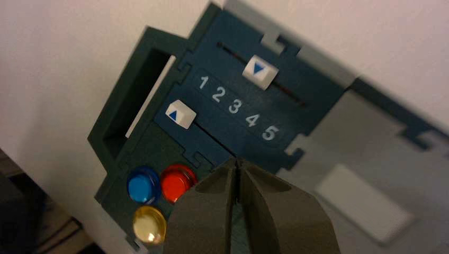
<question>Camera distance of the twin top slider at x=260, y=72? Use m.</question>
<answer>0.134 metres</answer>
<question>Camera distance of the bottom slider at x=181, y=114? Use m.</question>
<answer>0.154 metres</answer>
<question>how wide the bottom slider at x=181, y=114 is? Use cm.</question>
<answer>1.4 centimetres</answer>
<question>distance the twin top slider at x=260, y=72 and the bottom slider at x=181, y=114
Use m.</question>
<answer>0.059 metres</answer>
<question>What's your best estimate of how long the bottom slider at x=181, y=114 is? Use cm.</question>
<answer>2.0 centimetres</answer>
